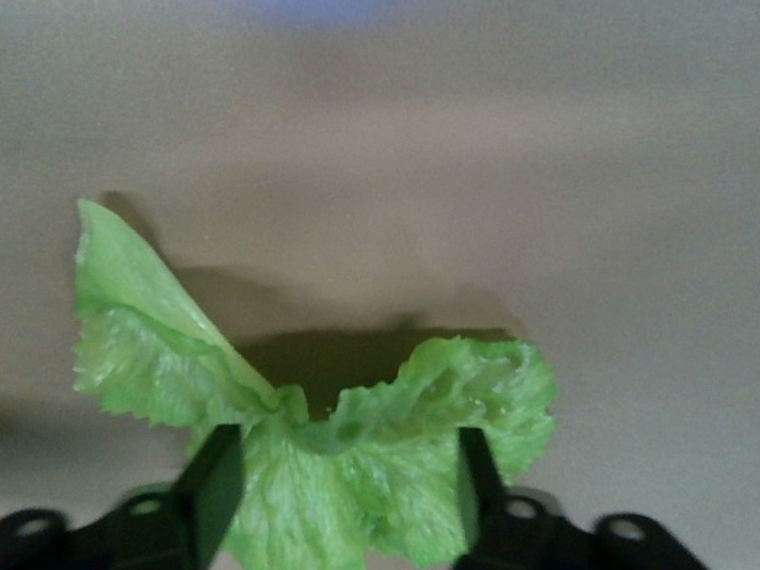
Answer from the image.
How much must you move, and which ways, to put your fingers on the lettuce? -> Left 1 mm, then down 19 mm, then forward 18 mm
